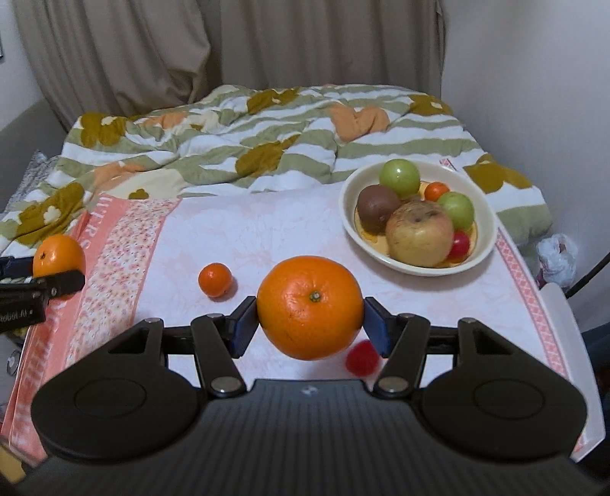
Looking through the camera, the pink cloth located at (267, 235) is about 14 inches away.
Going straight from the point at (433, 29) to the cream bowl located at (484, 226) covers 48 inches.
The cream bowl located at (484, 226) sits 12 inches from the camera.
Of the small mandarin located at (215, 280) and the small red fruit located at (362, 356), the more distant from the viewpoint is the small mandarin.
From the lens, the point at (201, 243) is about 14 inches away.
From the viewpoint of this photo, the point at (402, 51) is 47 inches away.
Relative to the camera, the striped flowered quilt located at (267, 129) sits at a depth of 36 inches.
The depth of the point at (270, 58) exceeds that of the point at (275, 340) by 43 inches.
